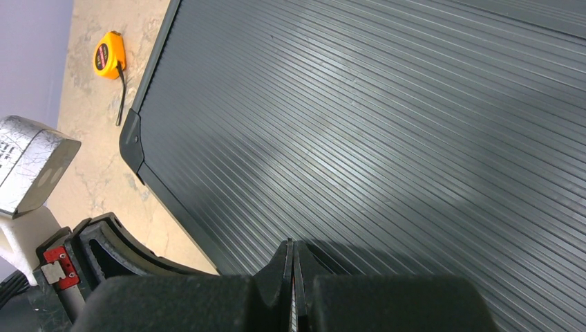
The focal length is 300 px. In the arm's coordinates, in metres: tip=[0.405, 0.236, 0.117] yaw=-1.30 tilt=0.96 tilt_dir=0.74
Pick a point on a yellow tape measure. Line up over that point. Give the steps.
Yellow tape measure: pixel (108, 59)
Going straight down, the gripper lands at: (302, 241)
Error right in the picture ≈ -0.369 m
Error up in the picture ≈ 0.222 m
Picture right, in the arm's axes = (cos(yaw), sin(yaw)) = (cos(-1.30), sin(-1.30)) = (0.267, -0.964)
Picture up, in the arm's axes = (-sin(yaw), cos(yaw)) = (0.964, 0.267)
Move = error right * picture right + error up * picture up = -0.369 * (0.267, -0.964) + 0.222 * (0.964, 0.267) = (0.115, 0.415) m
Target = tip + move = (0.405, 0.236) + (0.115, 0.415) = (0.520, 0.651) m
Length of the move = sqrt(0.115^2 + 0.415^2) = 0.431 m
Lined up before the move (within 0.02 m)? 0.431 >= 0.02, so no
